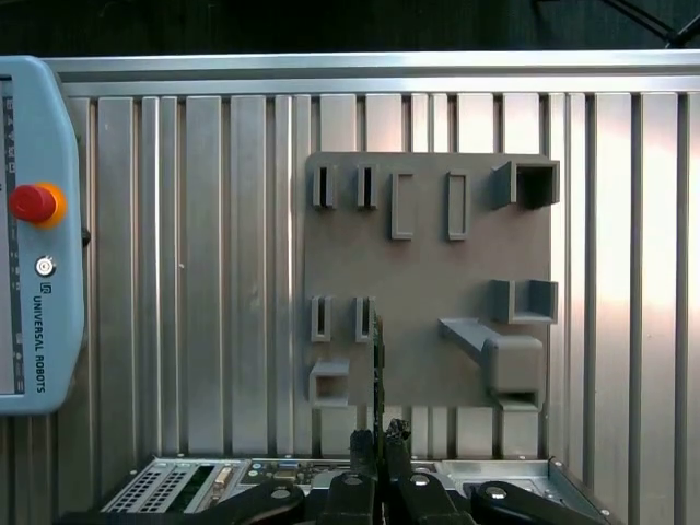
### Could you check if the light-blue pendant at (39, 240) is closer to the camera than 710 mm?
yes

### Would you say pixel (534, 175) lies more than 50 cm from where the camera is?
no

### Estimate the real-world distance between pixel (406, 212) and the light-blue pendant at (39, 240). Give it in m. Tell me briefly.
Between pixel (406, 212) and the light-blue pendant at (39, 240), the distance is 0.299 m.

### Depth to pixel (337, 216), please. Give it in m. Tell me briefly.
From the viewpoint of this photo, pixel (337, 216) is 0.371 m away.

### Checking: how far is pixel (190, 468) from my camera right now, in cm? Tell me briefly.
Pixel (190, 468) appears at a camera distance of 35.2 cm.

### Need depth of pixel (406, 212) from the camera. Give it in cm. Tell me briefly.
Pixel (406, 212) sits 36.1 cm from the camera.

